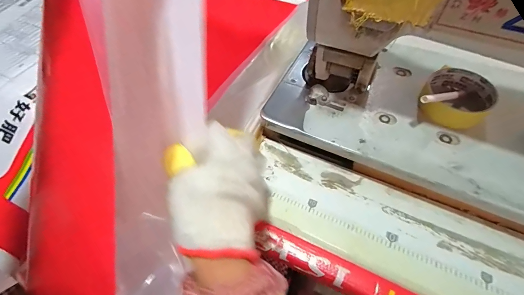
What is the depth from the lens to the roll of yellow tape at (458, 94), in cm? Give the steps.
Edges: (418, 97), (498, 97)
Real size parallel to the image plane ≈ 10.4 cm
Size in pixels = 498 − 418 = 80 px
Focal length ≈ 270 px
Depth = focal length × real size / size in pixels = 270 × 10.4 / 80 = 35.1 cm
